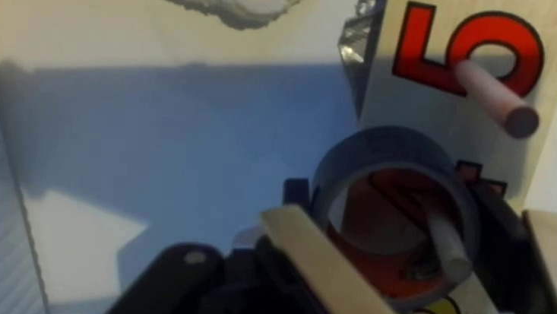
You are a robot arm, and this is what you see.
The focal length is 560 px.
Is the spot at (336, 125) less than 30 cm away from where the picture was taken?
yep
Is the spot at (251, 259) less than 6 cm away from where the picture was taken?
nope
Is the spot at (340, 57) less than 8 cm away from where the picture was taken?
nope
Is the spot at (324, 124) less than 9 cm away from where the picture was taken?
nope
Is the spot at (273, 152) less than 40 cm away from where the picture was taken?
yep
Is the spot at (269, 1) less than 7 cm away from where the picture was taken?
nope
